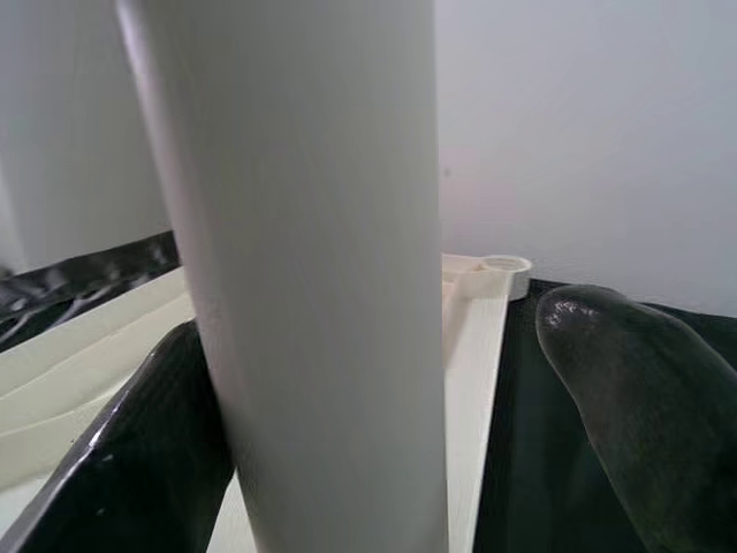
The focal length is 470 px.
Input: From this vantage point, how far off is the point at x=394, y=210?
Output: Around 6.2 cm.
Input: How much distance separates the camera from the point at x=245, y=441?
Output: 6.9 cm, roughly.
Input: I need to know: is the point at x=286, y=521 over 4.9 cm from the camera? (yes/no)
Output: Yes
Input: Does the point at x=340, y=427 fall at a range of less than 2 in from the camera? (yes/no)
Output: No
